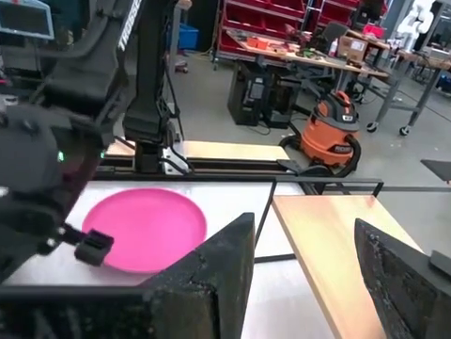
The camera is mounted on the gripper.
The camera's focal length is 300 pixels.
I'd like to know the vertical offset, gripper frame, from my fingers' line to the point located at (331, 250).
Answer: down: 177 mm
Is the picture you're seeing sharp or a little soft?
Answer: A little soft and grainy
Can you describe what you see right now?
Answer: I see a bright pink round plate or dish on a white surface, with a black robot arm on the left, dark gripper fingers in front, and a workshop with an orange and black machine behind.
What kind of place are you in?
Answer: I'm in a workshop or lab with a grey floor, workbenches and red storage bins.
